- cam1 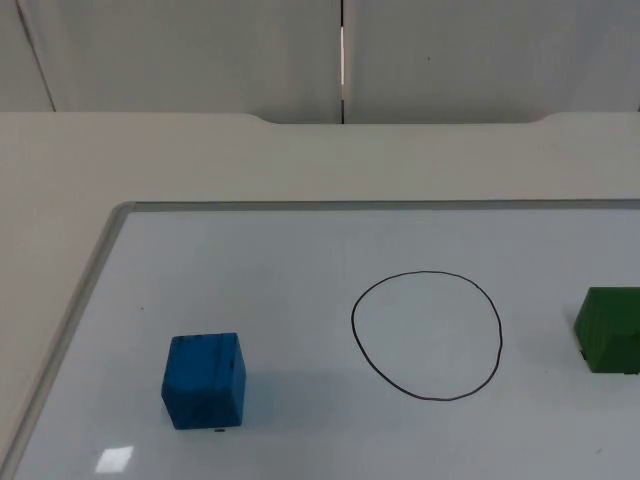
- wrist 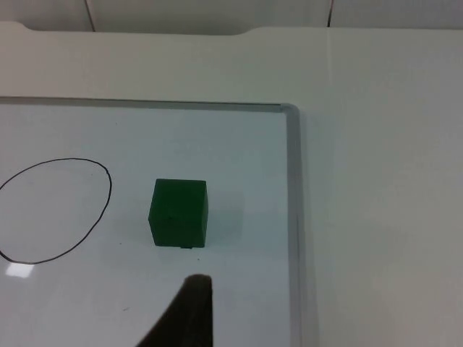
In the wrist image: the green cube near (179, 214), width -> 2.2 inches
